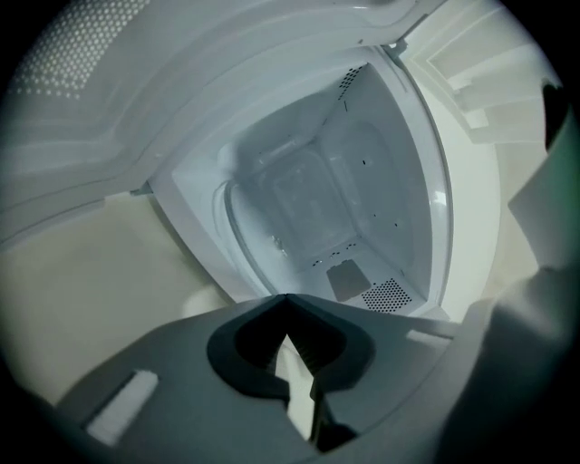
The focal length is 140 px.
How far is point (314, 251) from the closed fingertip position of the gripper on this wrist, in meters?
0.29

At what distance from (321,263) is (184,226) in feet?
1.07

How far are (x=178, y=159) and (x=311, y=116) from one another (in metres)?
0.17

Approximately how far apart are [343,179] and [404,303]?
10.44 inches

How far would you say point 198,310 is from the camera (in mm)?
99

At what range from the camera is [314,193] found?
342 mm

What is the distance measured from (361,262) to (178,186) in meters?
0.33

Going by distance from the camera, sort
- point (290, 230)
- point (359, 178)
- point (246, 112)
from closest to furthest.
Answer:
point (246, 112)
point (359, 178)
point (290, 230)

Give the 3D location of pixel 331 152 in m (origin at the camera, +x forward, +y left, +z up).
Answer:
(0.254, -0.085, 0.162)

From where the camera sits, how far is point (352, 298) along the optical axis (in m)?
0.22

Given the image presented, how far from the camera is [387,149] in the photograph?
0.11 m

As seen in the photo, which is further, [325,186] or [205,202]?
[325,186]

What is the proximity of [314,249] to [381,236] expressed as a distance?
192mm

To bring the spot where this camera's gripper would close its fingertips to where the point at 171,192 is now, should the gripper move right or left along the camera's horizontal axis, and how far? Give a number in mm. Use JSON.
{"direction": "left", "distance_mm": 96}

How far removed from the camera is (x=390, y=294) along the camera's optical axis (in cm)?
17.8

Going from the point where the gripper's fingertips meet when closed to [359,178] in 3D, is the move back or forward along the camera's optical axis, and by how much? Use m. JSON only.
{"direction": "forward", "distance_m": 0.120}

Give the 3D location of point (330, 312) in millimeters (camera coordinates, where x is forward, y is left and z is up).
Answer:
(73, -24, -49)

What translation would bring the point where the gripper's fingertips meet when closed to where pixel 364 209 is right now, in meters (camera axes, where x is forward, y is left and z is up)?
(0.172, -0.159, 0.100)

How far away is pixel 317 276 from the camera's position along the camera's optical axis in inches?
12.47

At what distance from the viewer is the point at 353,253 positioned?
0.32 meters

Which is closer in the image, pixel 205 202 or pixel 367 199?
pixel 205 202

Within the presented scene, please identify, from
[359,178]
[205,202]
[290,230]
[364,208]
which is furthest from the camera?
[290,230]

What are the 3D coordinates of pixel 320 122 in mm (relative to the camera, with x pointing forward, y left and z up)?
(177, -47, 167)

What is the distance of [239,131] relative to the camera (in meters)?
0.09

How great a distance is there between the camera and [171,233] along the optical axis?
105mm

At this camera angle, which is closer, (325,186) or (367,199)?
(367,199)

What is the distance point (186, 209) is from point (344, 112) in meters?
0.19
